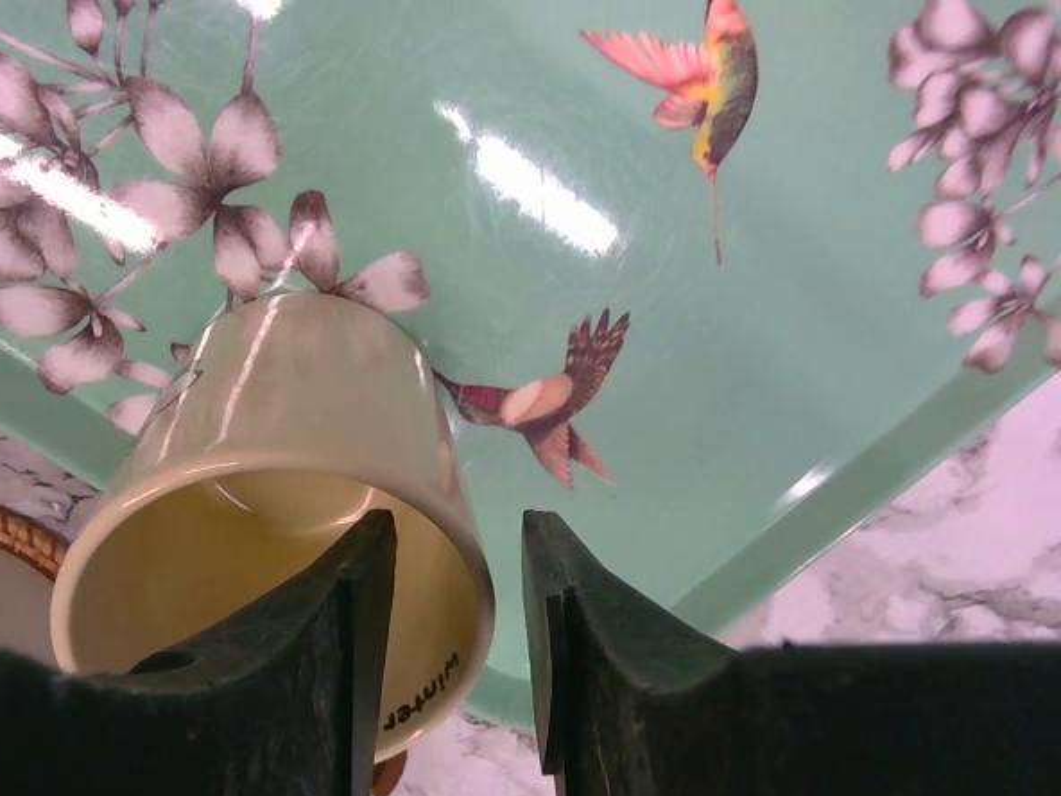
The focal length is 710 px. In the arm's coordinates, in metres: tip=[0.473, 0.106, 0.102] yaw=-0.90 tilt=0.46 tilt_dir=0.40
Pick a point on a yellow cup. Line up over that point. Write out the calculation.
Yellow cup: pixel (298, 422)
Spot straight below the gripper: (458, 520)
Error right in the picture ~ -0.030 m
Error up in the picture ~ 0.026 m
Picture right, in the arm's axes = (cos(yaw), sin(yaw)) = (cos(-0.90), sin(-0.90)) = (0.622, -0.783)
Picture up, in the arm's axes = (-sin(yaw), cos(yaw)) = (0.783, 0.622)
Move = error right * picture right + error up * picture up = -0.030 * (0.622, -0.783) + 0.026 * (0.783, 0.622) = (0.002, 0.040) m
New position = tip + move = (0.473, 0.106) + (0.002, 0.040) = (0.475, 0.146) m
Length of the move = sqrt(0.002**2 + 0.040**2) = 0.040 m
Lined up before the move (within 0.02 m)? 0.040 >= 0.02, so no
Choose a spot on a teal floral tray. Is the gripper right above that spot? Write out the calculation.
Teal floral tray: pixel (660, 228)
Spot straight below the gripper: (458, 520)
Error right in the picture ~ 0.068 m
Error up in the picture ~ 0.047 m
Picture right, in the arm's axes = (cos(yaw), sin(yaw)) = (cos(-0.90), sin(-0.90)) = (0.622, -0.783)
Picture up, in the arm's axes = (-sin(yaw), cos(yaw)) = (0.783, 0.622)
Move = error right * picture right + error up * picture up = 0.068 * (0.622, -0.783) + 0.047 * (0.783, 0.622) = (0.079, -0.024) m
New position = tip + move = (0.473, 0.106) + (0.079, -0.024) = (0.552, 0.082) m
Length of the move = sqrt(0.079**2 + (-0.024)**2) = 0.083 m
Lined up (within 0.02 m)? 0.083 >= 0.02, so no
